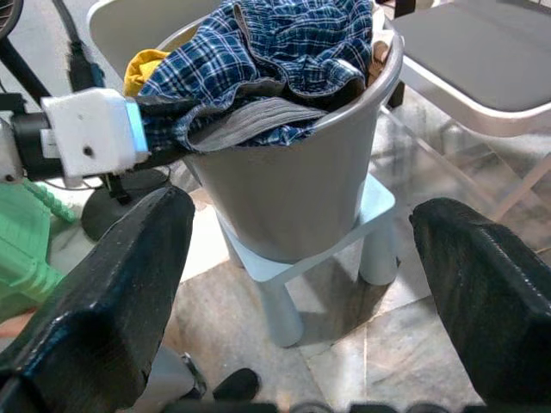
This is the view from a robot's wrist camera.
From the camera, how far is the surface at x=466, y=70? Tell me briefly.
Somewhere near 602 millimeters.
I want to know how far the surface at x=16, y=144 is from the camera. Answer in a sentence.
Its depth is about 224 millimeters.
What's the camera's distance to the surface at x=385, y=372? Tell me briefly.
717 millimeters from the camera.
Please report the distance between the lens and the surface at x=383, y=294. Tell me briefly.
811 millimeters.
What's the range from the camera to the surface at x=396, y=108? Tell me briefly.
1163 millimeters from the camera.
